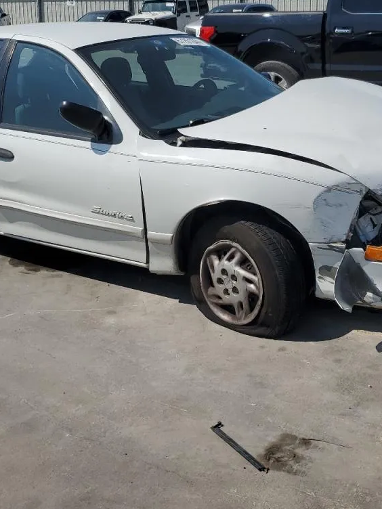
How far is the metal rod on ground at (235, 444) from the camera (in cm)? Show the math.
Opposite edges: (215, 423), (265, 473)
Real size ≈ 29.3 cm
Size in pixels = √((265 - 215)² + (473 - 423)²) = 71 px
Focal length ≈ 710 px
Distance from the camera = focal length × real size / size in pixels = 710 × 29.3 / 71 = 293.0 cm
